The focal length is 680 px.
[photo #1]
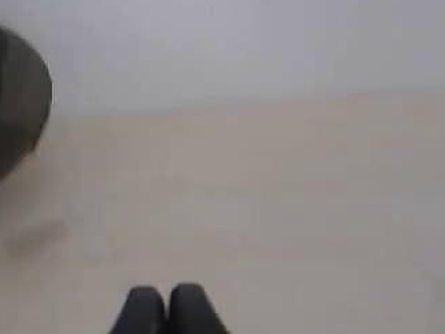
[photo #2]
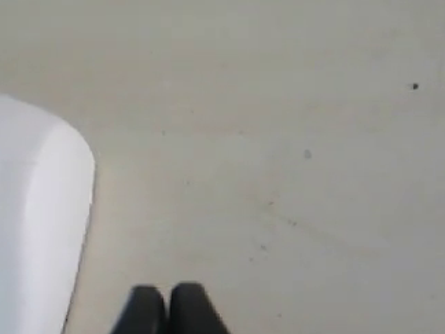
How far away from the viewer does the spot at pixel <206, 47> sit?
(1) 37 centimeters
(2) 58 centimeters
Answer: 1
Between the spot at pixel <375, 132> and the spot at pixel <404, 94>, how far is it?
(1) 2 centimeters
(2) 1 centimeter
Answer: 1
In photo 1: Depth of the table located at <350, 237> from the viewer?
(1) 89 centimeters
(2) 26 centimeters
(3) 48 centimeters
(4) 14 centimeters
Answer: 3
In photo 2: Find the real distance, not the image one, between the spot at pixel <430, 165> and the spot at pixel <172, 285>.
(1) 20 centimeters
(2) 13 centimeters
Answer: 2
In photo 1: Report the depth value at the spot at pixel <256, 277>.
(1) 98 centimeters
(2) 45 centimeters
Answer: 2
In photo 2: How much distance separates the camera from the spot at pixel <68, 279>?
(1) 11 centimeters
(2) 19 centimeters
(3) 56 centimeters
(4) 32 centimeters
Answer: 4
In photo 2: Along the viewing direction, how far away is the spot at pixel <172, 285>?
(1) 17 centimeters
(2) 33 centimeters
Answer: 2
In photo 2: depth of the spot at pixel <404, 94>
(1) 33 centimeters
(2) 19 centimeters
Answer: 1
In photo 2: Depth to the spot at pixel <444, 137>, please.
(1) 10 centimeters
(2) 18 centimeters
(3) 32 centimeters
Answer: 3
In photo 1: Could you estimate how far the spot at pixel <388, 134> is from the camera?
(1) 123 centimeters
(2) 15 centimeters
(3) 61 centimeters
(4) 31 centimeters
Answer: 3
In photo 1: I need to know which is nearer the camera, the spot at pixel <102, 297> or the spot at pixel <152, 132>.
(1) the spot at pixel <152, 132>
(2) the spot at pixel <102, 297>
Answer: 2
